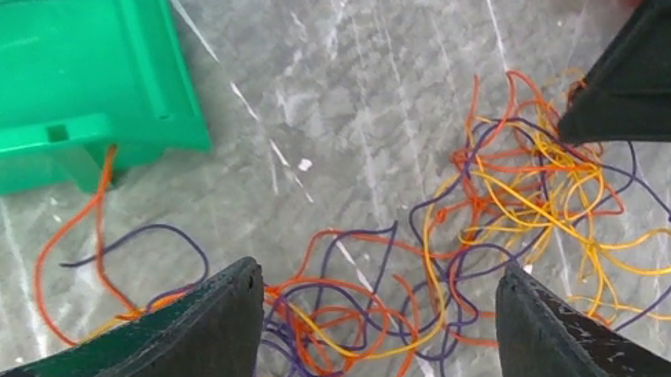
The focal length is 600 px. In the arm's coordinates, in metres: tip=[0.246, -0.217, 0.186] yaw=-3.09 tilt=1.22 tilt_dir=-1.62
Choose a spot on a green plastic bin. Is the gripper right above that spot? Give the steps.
Green plastic bin: pixel (3, 61)
Where the gripper would land: (300, 335)
Offset right in the image: about -0.160 m
Offset up in the image: about 0.128 m
Image right, in the arm's axes = (cos(yaw), sin(yaw)) = (cos(-3.09), sin(-3.09)) = (-0.999, -0.052)
Image up, in the arm's axes = (-sin(yaw), cos(yaw)) = (0.052, -0.999)
Move = offset right * image right + offset up * image up = -0.160 * (-0.999, -0.052) + 0.128 * (0.052, -0.999) = (0.166, -0.120) m
Target = tip + move = (0.246, -0.217) + (0.166, -0.120) = (0.412, -0.337) m
Distance to move = sqrt(0.166^2 + (-0.120)^2) = 0.205 m
Lined up (within 0.02 m)? 0.205 >= 0.02, so no
